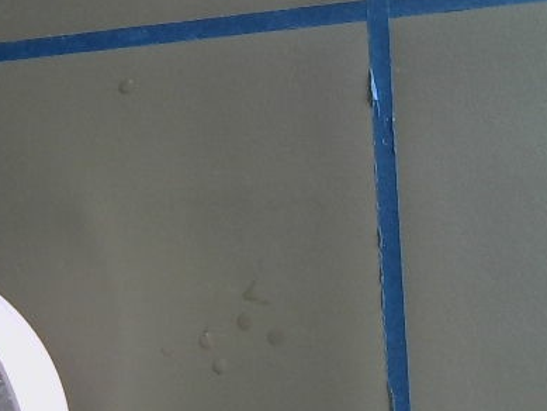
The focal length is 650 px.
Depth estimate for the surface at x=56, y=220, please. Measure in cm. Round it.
About 34 cm.

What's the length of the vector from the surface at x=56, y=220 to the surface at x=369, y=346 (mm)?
About 173 mm.

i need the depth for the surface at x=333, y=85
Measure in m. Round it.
About 0.32 m.

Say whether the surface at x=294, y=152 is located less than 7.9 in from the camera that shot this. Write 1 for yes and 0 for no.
0

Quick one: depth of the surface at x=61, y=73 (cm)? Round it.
About 35 cm.

